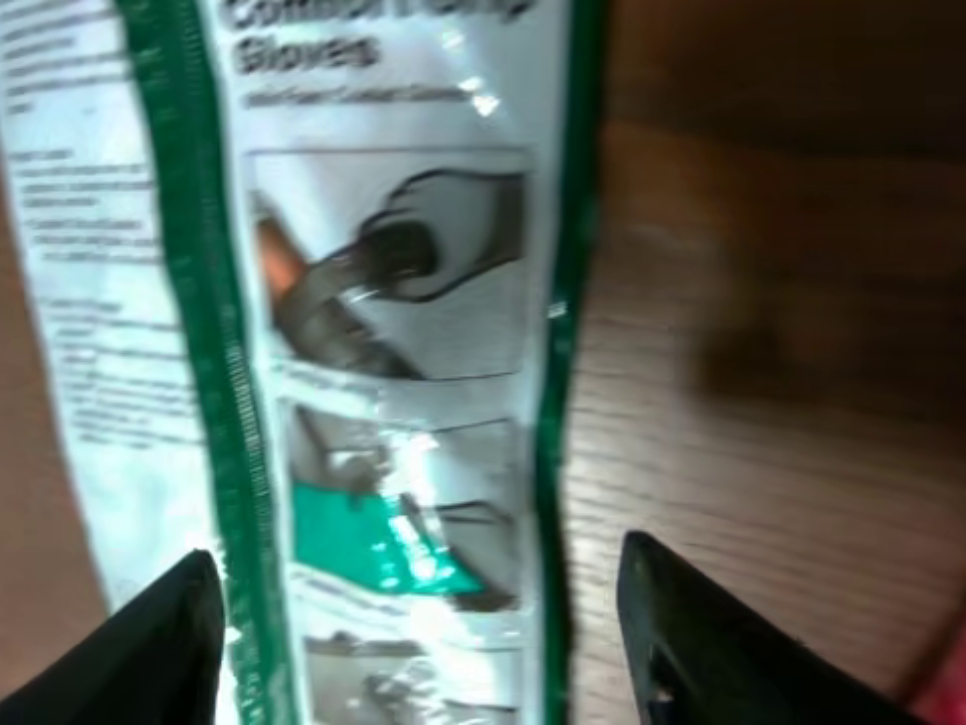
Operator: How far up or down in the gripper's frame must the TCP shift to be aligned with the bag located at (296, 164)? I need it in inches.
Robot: The TCP, moving up or down in gripper coordinates to center on the bag located at (296, 164), needs to go 2.2 in up.
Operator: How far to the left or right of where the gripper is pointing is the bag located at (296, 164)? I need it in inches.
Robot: I need to move sideways to line up with the bag located at (296, 164), and the move is 0.7 in left.
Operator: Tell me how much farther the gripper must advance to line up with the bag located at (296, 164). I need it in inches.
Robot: The forward offset of the bag located at (296, 164) from the gripper's fingertips along the gripper's pointing direction is 1.8 in.
